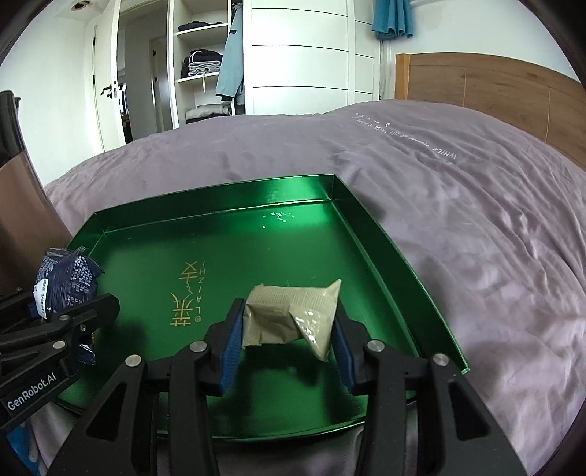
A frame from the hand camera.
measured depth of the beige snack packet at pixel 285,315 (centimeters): 9.7
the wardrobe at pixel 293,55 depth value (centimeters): 93.5
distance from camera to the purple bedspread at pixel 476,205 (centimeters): 20.7
